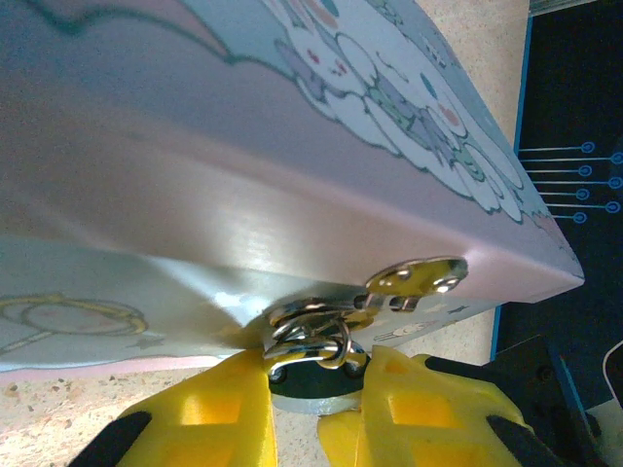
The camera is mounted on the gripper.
Q1. How far is the pastel cartoon tin at 292,204 laterally from where the fingertips are in mm? Format: JSON Use signs: + is right.
A1. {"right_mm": -3}

Q2. up/down in my cam frame to face the pastel cartoon tin at 292,204
Format: JSON
A2. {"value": "up"}

Q3. What is the Euclidean distance from the gripper fingertips to the padlock at 310,387 in mm? Format: JSON
A3. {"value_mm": 23}

